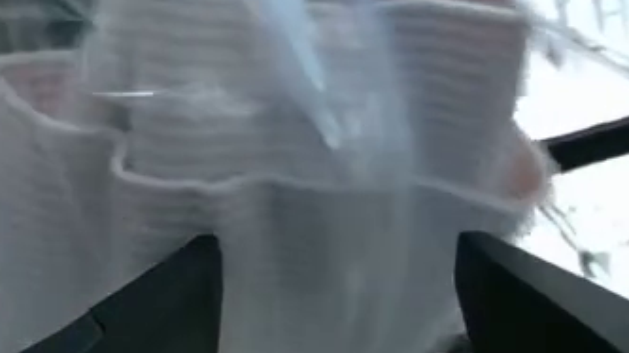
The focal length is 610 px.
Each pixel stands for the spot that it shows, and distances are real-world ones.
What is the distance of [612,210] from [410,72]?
385.4 cm

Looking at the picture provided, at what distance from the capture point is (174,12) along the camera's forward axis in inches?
4.15

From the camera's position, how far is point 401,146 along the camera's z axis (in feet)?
0.368

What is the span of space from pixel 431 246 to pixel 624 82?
14.549ft

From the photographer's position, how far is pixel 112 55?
108 mm

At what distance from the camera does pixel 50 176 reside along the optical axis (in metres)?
0.113

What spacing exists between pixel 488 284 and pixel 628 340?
2.6cm

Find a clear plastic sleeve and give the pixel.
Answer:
(293, 34)

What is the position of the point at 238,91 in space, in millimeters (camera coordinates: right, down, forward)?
(-13, -15, 107)

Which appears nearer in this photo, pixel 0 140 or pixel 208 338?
pixel 208 338

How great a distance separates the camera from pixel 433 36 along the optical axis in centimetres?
10.8

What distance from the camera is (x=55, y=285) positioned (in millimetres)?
121

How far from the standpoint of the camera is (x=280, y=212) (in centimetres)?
11.0

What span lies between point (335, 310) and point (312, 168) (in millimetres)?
30

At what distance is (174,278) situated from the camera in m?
0.083

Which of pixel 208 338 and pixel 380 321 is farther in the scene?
pixel 380 321

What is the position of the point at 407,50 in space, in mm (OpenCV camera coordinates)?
(17, -23, 111)
